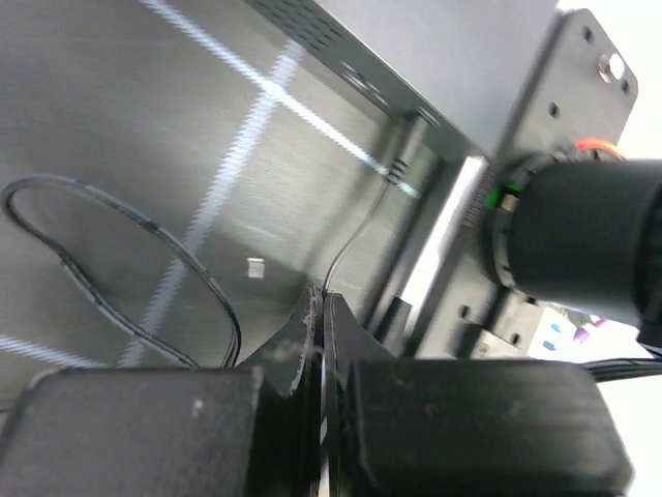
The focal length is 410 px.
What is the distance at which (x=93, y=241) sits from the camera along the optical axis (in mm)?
118

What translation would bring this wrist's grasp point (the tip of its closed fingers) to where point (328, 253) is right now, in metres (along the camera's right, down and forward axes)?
(0.002, -0.017, 0.005)

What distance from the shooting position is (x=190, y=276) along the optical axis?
13.2 centimetres

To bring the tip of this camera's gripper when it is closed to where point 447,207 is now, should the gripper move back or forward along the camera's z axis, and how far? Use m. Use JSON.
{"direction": "forward", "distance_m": 0.027}

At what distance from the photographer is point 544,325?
217 mm

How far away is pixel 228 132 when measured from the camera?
130 mm

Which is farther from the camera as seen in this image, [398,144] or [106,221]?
[398,144]

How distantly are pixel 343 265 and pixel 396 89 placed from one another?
0.07m

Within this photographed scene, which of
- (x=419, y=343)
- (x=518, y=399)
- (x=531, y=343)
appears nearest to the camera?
(x=518, y=399)

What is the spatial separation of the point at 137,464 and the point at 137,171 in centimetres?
10.8

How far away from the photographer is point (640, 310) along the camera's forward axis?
131 millimetres

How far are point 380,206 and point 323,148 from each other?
0.03 m

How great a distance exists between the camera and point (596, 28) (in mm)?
187

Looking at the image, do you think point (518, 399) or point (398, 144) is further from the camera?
point (398, 144)

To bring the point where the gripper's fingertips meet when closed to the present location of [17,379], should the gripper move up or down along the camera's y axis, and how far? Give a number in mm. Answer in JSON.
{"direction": "down", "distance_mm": 18}

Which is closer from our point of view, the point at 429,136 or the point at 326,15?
the point at 326,15

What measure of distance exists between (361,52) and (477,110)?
0.159 ft

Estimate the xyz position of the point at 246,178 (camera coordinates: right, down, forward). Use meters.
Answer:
(-0.028, -0.024, 0.135)

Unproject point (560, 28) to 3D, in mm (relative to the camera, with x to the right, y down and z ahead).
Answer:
(102, -99, 179)

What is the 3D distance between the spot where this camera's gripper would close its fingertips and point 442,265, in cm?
6.0

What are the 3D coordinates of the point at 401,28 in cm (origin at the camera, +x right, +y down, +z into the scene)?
(2.2, -6.9, 12.5)

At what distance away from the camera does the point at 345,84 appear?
5.77 inches

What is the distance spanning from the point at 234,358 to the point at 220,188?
0.06 m

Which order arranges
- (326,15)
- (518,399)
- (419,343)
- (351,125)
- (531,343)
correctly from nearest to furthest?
(518,399) → (326,15) → (351,125) → (419,343) → (531,343)

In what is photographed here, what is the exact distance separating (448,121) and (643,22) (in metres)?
0.17

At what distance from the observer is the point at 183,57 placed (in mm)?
121

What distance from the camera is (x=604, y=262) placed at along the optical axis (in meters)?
0.14
